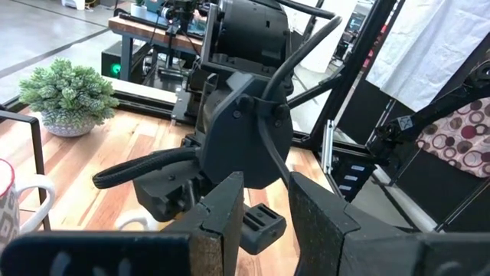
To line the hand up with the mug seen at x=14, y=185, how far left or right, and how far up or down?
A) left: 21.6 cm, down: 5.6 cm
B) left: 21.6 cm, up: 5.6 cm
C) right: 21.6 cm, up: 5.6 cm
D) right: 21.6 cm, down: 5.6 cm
A)
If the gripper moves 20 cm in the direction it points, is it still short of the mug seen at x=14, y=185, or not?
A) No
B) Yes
A)
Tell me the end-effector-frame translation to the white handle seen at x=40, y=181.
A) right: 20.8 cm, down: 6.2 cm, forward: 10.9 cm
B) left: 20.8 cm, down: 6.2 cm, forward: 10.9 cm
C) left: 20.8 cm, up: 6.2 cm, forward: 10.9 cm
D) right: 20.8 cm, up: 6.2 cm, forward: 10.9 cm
B)
